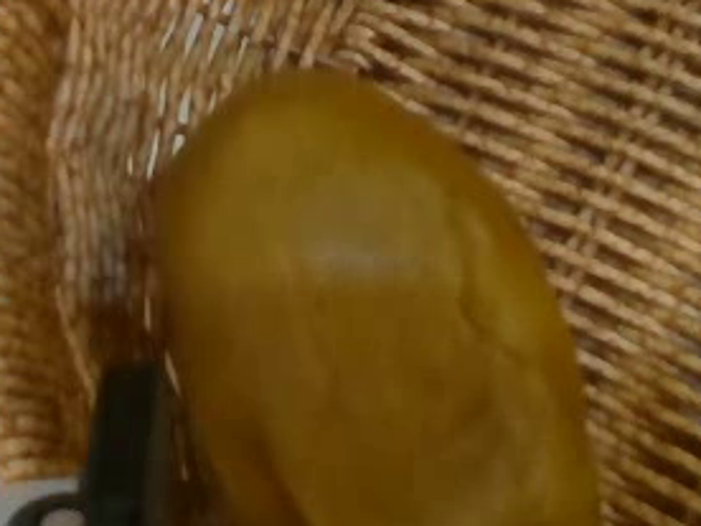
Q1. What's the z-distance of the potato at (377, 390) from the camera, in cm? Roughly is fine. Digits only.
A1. 20

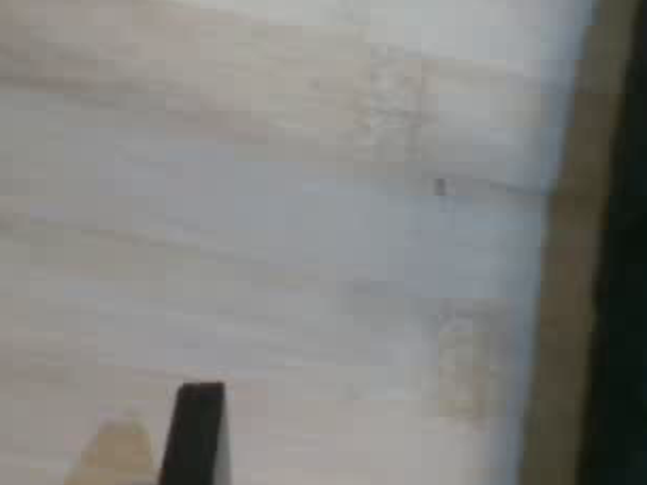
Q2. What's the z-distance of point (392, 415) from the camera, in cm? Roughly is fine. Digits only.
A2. 23

